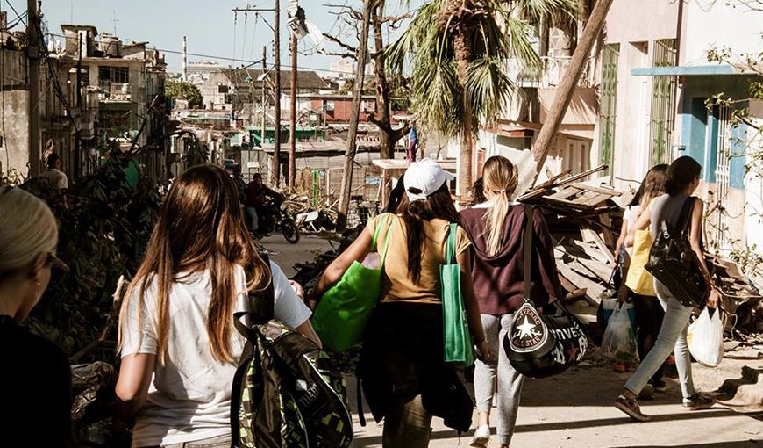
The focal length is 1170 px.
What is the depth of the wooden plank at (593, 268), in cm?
1261.3
